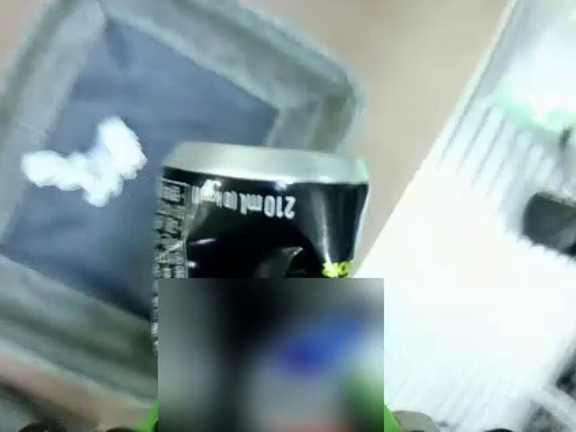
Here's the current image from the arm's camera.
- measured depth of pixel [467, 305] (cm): 66.2
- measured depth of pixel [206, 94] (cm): 37.3
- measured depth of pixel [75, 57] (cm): 33.9
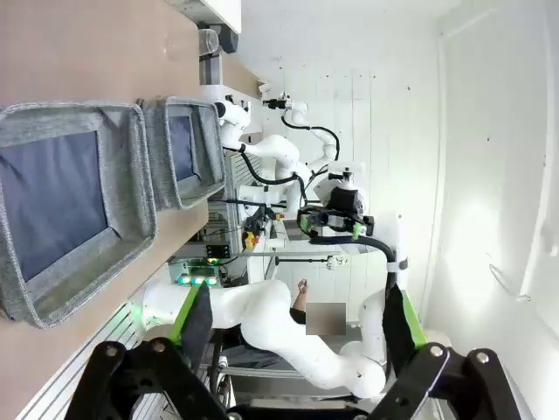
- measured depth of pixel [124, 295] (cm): 50.6
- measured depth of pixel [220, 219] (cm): 192.0
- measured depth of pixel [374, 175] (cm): 334.8
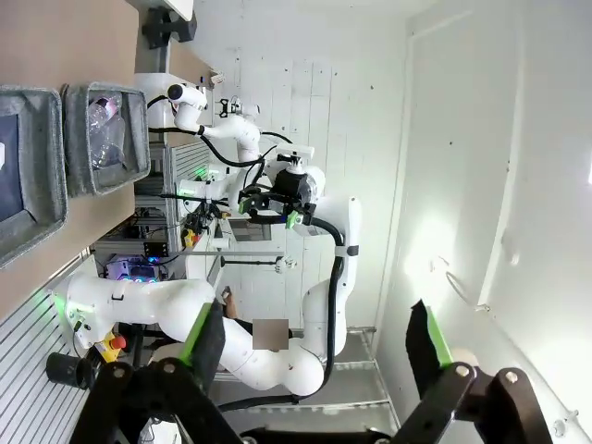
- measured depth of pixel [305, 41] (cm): 297.9
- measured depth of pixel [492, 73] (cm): 194.6
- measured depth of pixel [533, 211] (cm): 170.2
